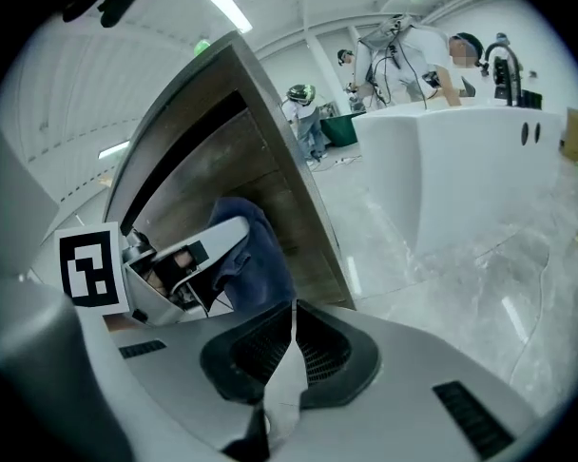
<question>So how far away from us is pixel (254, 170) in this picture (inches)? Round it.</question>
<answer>Roughly 7 inches.</answer>
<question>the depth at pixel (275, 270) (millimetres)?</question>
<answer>Roughly 188 millimetres.</answer>
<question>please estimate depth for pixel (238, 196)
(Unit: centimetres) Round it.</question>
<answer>Roughly 19 centimetres.</answer>
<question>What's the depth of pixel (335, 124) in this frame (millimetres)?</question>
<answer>Roughly 2241 millimetres.</answer>
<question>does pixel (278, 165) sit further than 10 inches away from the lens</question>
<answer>No.</answer>
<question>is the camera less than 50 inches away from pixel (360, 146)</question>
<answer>Yes.</answer>
